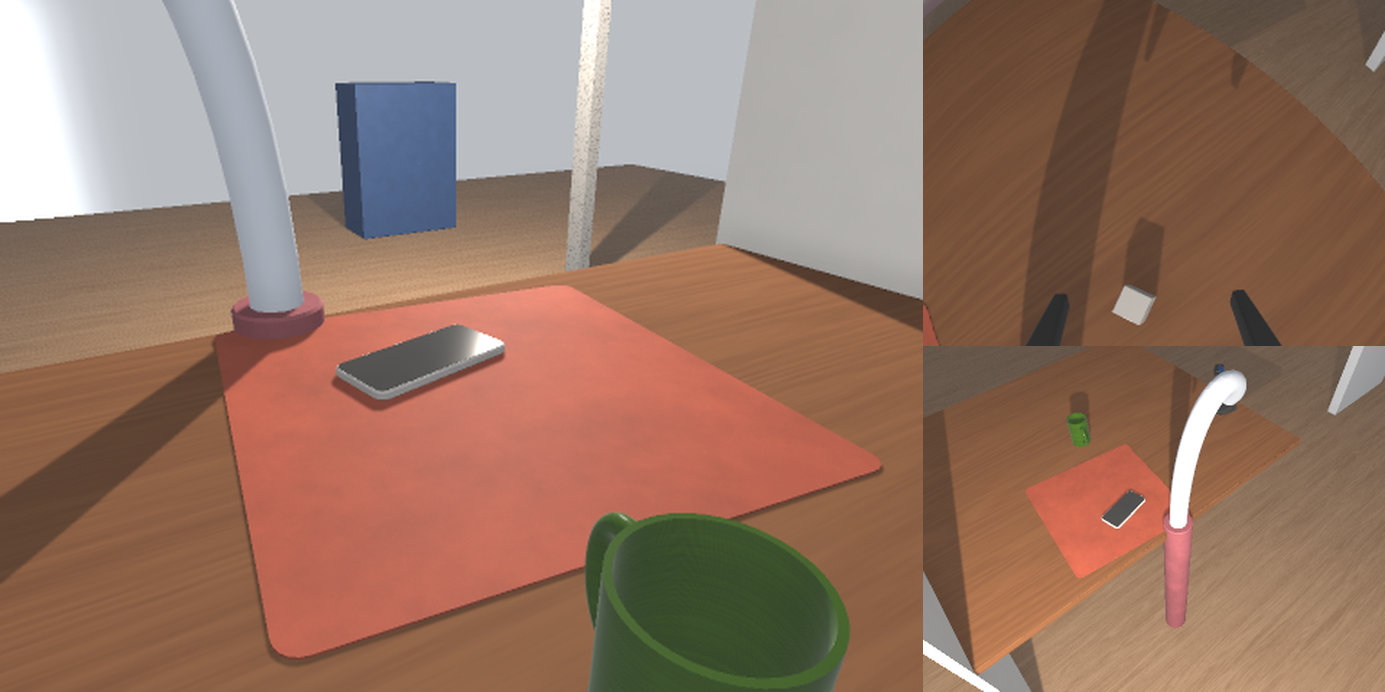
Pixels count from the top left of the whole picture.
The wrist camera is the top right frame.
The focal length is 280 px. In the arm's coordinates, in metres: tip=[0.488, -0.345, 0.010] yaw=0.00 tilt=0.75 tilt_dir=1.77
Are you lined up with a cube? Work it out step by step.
Cube: pixel (1134, 304)
Spot straight below the gripper: (1166, 294)
Offset right in the picture: about -0.022 m
Offset up in the picture: about -0.006 m
Picture right, in the arm's axes = (cos(yaw), sin(yaw)) = (cos(0.00), sin(0.00)) = (1.000, 0.000)
Picture up, in the arm's axes = (-sin(yaw), cos(yaw)) = (0.000, 1.000)
Move = offset right * picture right + offset up * picture up = -0.022 * (1.000, 0.000) + (-0.006) * (0.000, 1.000) = (-0.022, -0.006) m
New position = tip + move = (0.488, -0.345) + (-0.022, -0.006) = (0.466, -0.351) m
Length of the move = sqrt((-0.022)^2 + (-0.006)^2) = 0.023 m
Lined up (within 0.02 m)? 0.023 >= 0.02, so no
